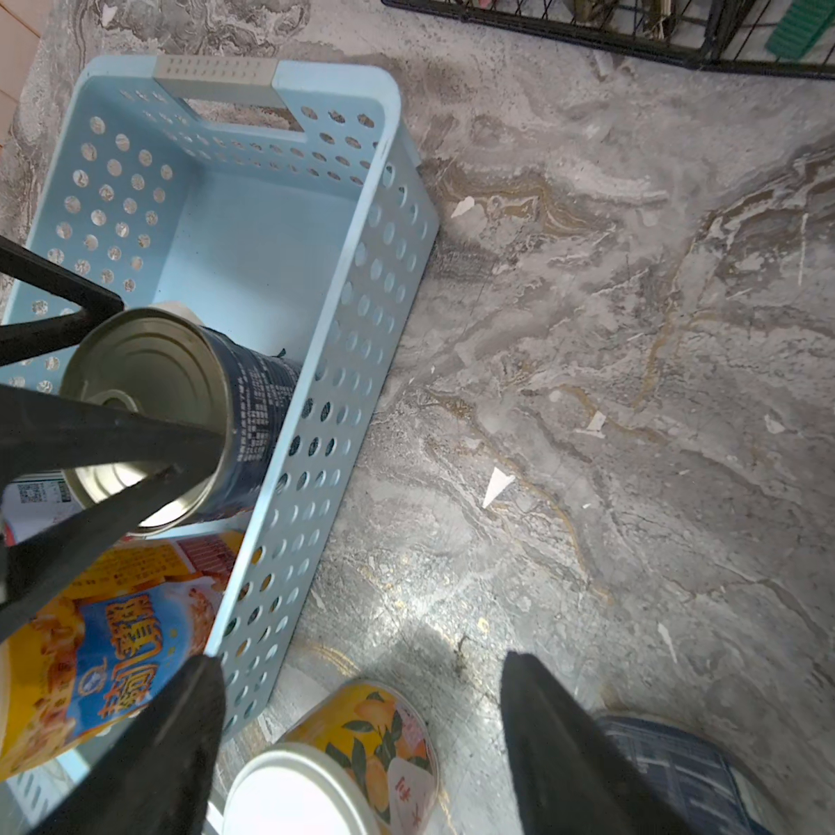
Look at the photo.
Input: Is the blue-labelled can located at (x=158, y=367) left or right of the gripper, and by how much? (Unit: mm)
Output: It comes to 75mm to the left.
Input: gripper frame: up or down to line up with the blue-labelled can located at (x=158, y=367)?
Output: The gripper should go up.
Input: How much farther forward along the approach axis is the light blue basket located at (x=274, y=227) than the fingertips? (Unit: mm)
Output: 247mm forward.
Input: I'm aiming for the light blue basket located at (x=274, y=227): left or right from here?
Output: Left, no doubt.
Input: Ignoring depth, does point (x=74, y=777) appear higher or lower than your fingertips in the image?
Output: Point (x=74, y=777) is lower in the image.
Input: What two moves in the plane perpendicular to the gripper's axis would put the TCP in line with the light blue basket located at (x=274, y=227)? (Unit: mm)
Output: It's 60mm to the left and 53mm up.
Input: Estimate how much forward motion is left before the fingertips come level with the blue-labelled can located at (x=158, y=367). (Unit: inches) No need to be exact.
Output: Close to 4in.
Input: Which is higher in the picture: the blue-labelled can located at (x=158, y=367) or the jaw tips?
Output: The blue-labelled can located at (x=158, y=367) is higher in the picture.
